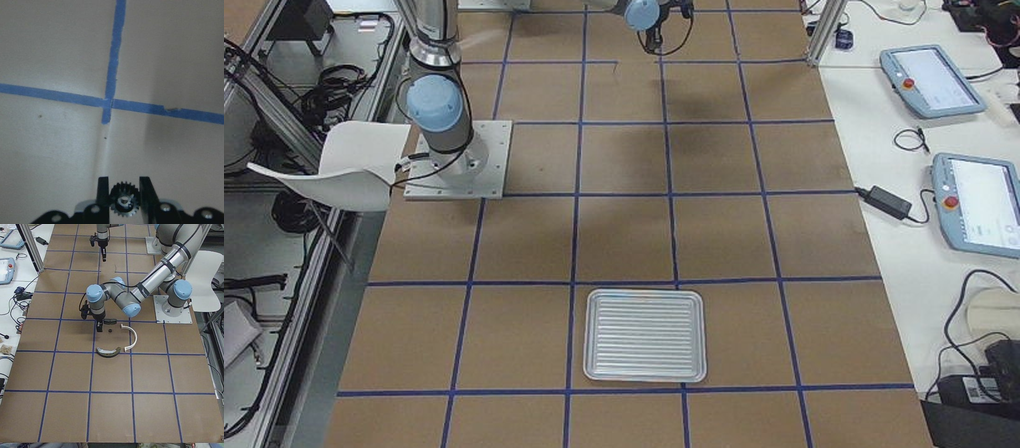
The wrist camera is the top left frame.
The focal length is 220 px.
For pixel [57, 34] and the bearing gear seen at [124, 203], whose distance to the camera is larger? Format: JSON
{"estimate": "pixel [57, 34]"}

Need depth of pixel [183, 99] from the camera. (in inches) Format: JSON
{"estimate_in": 8.4}

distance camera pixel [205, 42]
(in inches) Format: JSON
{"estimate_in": 7.9}

